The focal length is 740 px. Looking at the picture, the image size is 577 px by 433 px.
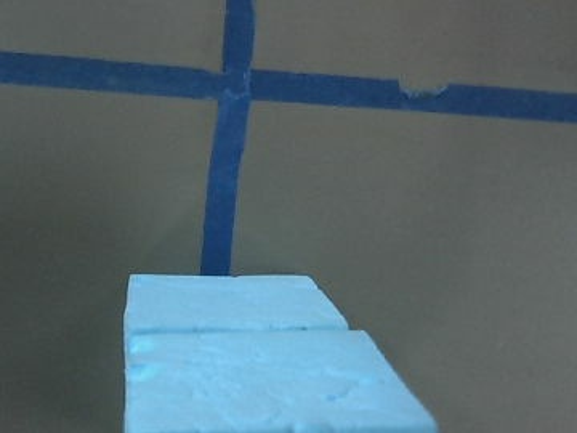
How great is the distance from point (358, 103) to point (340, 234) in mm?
44

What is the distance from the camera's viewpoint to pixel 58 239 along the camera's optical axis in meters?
0.238

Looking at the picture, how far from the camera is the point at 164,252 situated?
24.4cm

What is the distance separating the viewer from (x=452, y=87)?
25.1 cm

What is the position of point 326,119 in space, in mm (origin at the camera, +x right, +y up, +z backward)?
(12, 32, -246)

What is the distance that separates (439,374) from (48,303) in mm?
138

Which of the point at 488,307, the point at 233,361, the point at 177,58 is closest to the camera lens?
the point at 233,361

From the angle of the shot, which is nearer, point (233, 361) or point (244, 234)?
point (233, 361)

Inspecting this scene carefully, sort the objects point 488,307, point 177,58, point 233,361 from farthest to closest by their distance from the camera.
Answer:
point 488,307 > point 177,58 > point 233,361

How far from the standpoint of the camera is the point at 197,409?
144 millimetres

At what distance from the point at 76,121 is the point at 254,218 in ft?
0.217

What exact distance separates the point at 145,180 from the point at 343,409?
0.118 meters

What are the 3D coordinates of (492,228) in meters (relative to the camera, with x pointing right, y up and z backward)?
(0.069, -0.004, -0.262)

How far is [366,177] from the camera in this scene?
25.1 centimetres

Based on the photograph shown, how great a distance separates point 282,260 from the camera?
25.2 centimetres

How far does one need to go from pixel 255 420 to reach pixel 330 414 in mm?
15

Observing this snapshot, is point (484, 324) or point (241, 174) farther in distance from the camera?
point (484, 324)

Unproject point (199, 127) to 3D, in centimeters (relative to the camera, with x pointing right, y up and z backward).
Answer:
(-2.9, 2.9, -23.9)

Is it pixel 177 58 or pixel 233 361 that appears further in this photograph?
pixel 177 58

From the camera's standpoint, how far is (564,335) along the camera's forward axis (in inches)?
10.75

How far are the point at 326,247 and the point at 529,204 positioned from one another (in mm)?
71

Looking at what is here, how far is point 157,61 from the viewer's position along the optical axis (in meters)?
0.234

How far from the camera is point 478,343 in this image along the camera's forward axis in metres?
0.268
